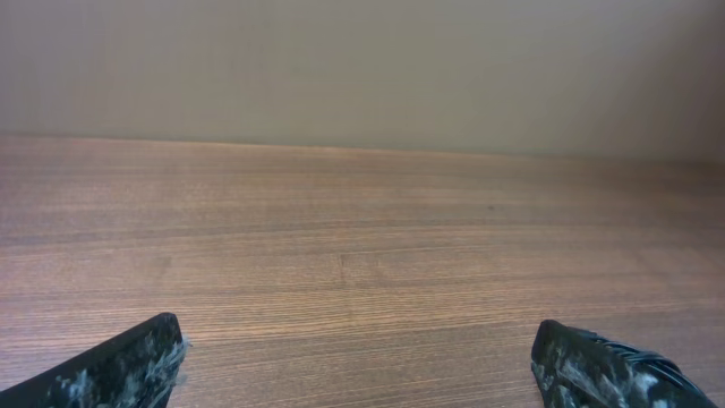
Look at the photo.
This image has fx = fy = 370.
Distance of the spot at pixel (184, 387) relative to the spot at pixel (327, 189)? In meters, please.
Approximately 0.298 meters.
Is the spot at pixel (184, 387) more distant from the camera than 0.1 meters? Return a boolean.
True
If I'm looking through this camera, how far away is the spot at pixel (105, 84)? In meters, please.
Approximately 0.514 meters.
What's the length of the vector from the spot at pixel (105, 84) to the spot at pixel (384, 321)? In meters, please.
Approximately 0.508 meters.
